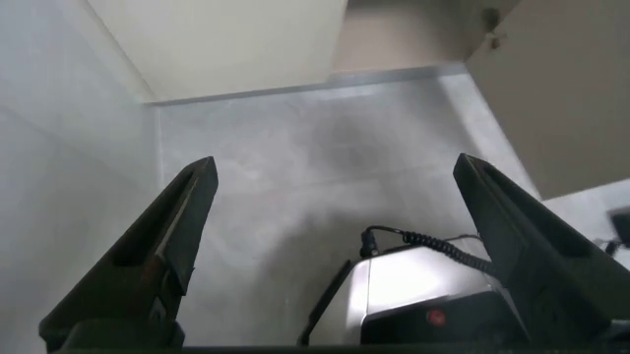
camera range to the spot at (338, 206) (cm) ... 81.5
camera range to the spot at (128, 95) (cm) ... 64.5
camera range to the spot at (126, 212) (cm) ... 57.8
camera range to the spot at (75, 162) (cm) ... 44.3
camera range to the spot at (218, 77) (cm) ... 68.1
camera range to the spot at (554, 70) (cm) ... 62.9
